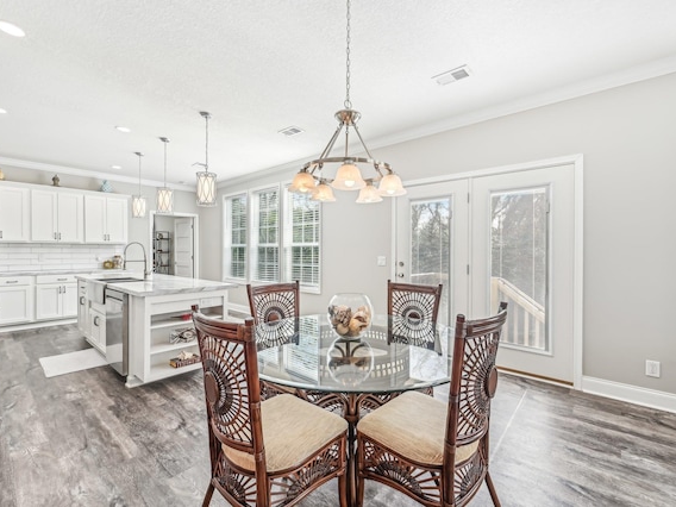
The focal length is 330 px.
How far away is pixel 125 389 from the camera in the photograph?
3079mm

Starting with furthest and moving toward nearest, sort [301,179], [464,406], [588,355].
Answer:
[588,355], [301,179], [464,406]

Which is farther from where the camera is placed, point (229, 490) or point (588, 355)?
point (588, 355)

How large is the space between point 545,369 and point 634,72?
2638 mm

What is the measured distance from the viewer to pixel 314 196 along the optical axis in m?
2.26

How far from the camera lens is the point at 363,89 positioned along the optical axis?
3073 mm

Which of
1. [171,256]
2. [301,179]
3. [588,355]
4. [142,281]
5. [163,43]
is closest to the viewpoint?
[301,179]

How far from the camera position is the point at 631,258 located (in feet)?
8.87

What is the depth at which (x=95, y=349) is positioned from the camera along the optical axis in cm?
419

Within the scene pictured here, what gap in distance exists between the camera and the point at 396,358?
1802 mm

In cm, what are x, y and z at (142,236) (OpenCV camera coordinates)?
(-400, -36, 694)

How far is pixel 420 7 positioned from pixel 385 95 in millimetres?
1153

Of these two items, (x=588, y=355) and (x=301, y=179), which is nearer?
(x=301, y=179)

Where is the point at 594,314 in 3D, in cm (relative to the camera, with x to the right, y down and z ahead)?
(225, 54, 288)

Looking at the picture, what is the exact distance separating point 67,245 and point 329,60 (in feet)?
20.0

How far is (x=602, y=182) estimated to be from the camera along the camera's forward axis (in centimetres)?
283

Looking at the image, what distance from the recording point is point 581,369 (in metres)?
2.92

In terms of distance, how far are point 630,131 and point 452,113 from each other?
1.54m

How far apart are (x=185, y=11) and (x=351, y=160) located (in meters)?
1.44

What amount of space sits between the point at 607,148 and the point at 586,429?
7.43ft

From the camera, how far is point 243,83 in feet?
9.87

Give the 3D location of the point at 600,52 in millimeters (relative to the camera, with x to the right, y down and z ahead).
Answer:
(1970, -1505, 2466)

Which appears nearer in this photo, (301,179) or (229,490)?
(229,490)
